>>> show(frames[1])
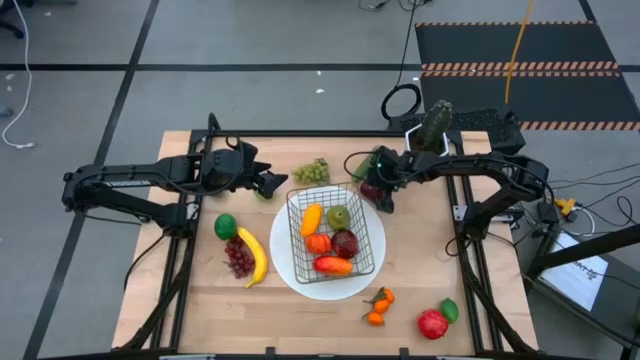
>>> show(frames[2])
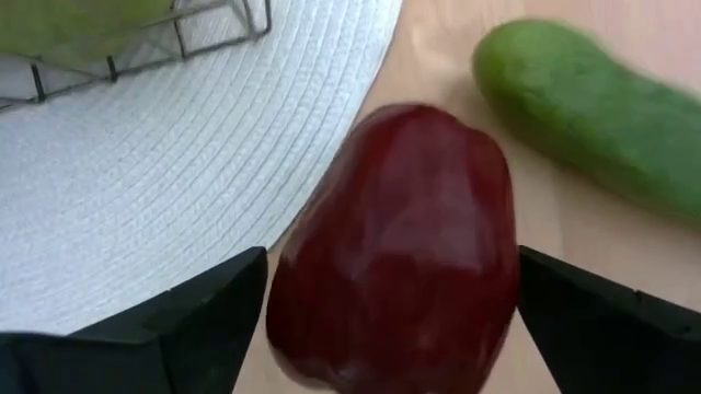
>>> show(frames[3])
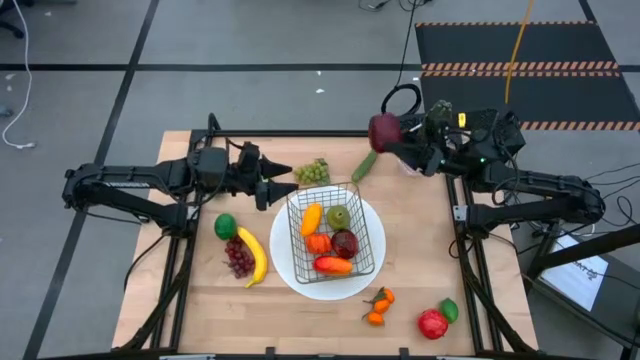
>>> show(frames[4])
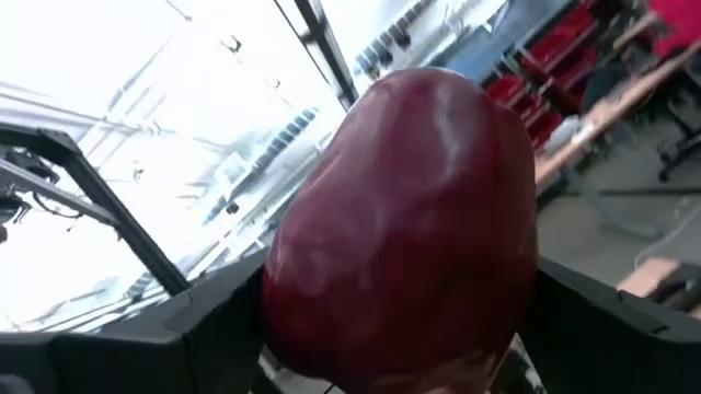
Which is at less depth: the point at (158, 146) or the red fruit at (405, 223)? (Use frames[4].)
I'd say the red fruit at (405, 223).

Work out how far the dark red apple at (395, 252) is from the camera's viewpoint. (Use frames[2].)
I'd say 8.2 cm.

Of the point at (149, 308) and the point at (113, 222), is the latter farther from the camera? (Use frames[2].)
yep

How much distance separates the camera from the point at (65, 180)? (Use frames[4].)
The camera is 229.9 cm from the point at (65, 180).

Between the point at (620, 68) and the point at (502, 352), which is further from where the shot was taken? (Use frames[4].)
That would be the point at (620, 68).

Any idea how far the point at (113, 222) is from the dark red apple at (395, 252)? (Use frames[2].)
Approximately 11.5 cm.

